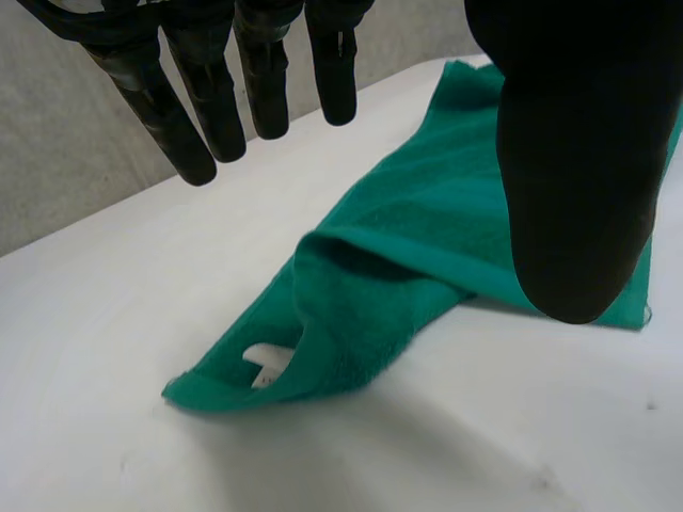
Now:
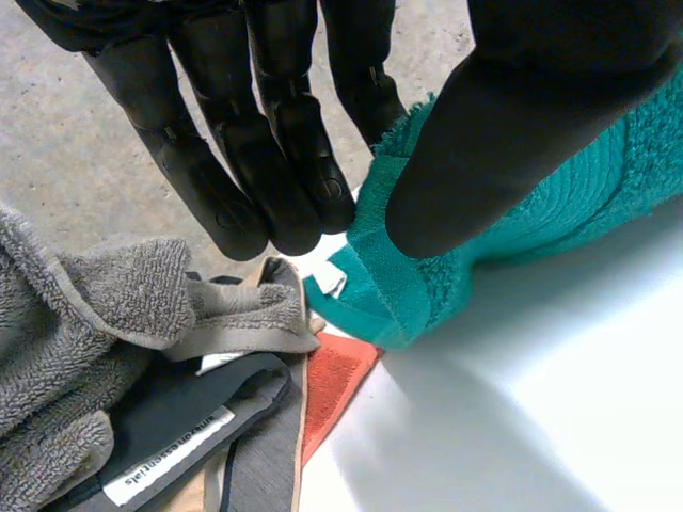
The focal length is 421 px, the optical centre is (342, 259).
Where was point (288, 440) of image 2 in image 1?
out of view
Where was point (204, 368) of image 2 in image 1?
out of view
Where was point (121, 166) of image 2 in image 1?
out of view
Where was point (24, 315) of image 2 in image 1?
out of view
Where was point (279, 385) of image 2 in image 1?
out of view
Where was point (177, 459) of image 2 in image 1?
out of view
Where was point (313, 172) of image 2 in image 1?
moved
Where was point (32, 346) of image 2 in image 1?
out of view
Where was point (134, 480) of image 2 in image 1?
out of view
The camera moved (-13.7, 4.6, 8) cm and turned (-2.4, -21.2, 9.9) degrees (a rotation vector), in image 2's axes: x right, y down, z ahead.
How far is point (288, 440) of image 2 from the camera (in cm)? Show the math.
In image 1: out of view, so can't triangulate
Depth by eye ≈ 24.3 cm
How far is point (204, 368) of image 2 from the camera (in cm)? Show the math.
In image 1: out of view, so can't triangulate
Depth by eye ≈ 25.5 cm
